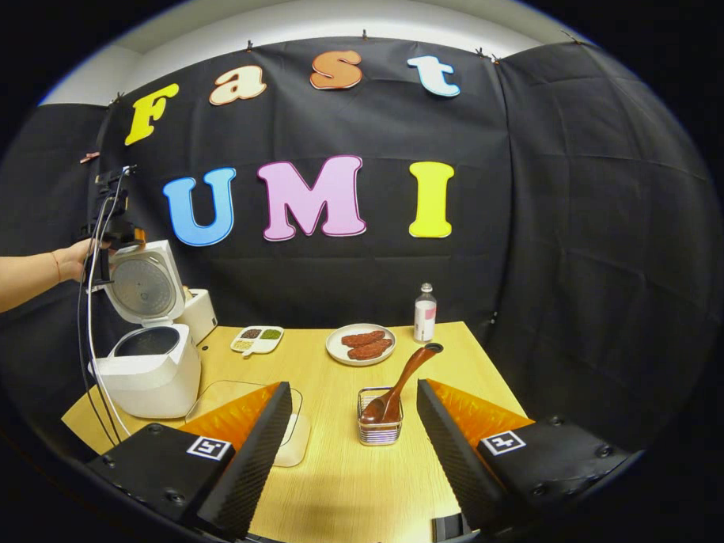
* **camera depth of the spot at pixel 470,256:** 91.6 centimetres
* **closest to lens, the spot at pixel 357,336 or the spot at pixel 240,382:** the spot at pixel 240,382
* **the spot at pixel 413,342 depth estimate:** 72.0 centimetres
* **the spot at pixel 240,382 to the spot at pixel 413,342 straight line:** 50.2 centimetres
